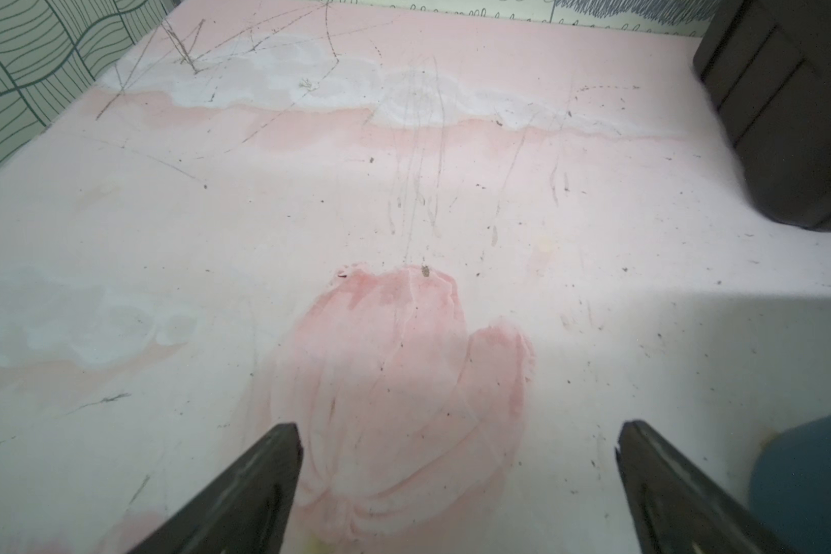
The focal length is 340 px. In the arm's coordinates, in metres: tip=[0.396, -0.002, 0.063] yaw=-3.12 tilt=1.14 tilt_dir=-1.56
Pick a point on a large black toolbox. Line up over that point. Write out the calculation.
Large black toolbox: pixel (823, 60)
Where the gripper would land: (455, 468)
Offset right in the image ≈ 0.189 m
Offset up in the image ≈ 0.162 m
Image right, in the arm's axes = (cos(yaw), sin(yaw)) = (cos(-3.12), sin(-3.12)) = (-1.000, -0.022)
Image up, in the arm's axes = (-sin(yaw), cos(yaw)) = (0.022, -1.000)
Move = offset right × image right + offset up × image up = 0.189 × (-1.000, -0.022) + 0.162 × (0.022, -1.000) = (-0.185, -0.166) m
New position = tip + move = (0.396, -0.002) + (-0.185, -0.166) = (0.211, -0.168) m
Length of the move = √((-0.185)² + (-0.166)²) = 0.249 m
Lined up to begin with (within 0.02 m)? 0.249 ≥ 0.02, so no
